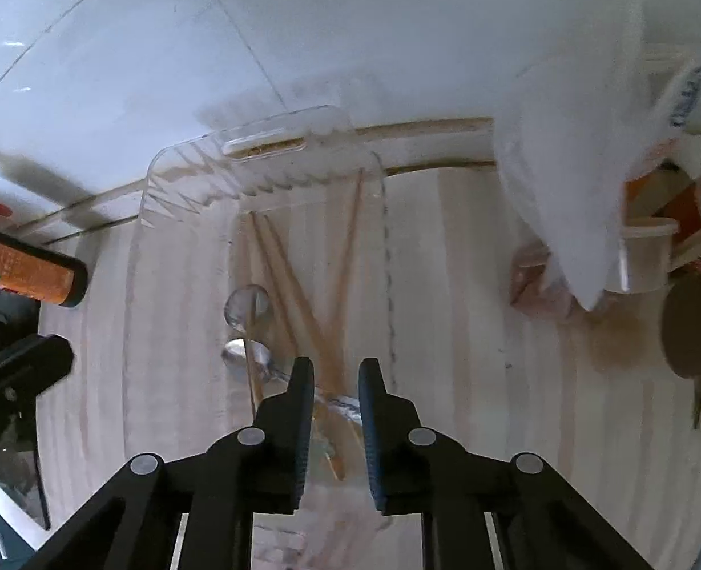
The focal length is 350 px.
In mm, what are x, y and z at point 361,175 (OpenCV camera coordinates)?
(9, -89, 278)

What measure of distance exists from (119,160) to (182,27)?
167mm

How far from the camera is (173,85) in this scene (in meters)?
0.180

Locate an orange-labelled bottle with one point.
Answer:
(29, 274)

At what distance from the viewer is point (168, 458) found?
0.266m

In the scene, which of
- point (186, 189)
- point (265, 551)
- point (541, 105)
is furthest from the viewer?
point (186, 189)

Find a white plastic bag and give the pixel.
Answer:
(566,165)

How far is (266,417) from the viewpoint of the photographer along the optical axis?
89 mm

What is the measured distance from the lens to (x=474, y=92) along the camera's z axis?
0.651 ft

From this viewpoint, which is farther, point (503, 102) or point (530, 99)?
point (503, 102)

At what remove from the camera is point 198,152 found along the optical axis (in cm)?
25.5

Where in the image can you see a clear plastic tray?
(155,188)

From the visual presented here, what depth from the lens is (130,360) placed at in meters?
0.296

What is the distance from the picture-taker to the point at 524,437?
214 millimetres

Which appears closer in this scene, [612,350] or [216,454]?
[216,454]

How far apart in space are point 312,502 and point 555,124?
0.289 metres

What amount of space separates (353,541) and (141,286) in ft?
0.996

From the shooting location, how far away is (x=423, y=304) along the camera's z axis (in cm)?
25.0

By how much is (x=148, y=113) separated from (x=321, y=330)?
208 millimetres

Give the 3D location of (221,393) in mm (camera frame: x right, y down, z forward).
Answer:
(-106, 90, 268)
